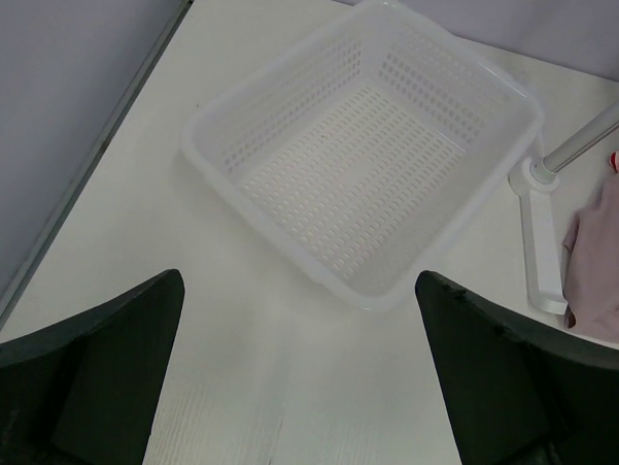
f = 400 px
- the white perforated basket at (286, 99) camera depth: 46.9 centimeters
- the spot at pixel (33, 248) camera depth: 43.6 centimeters
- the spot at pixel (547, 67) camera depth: 65.0 centimeters
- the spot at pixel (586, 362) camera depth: 6.9 centimeters
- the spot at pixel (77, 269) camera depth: 41.3 centimeters
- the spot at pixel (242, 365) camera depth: 39.3 centimeters
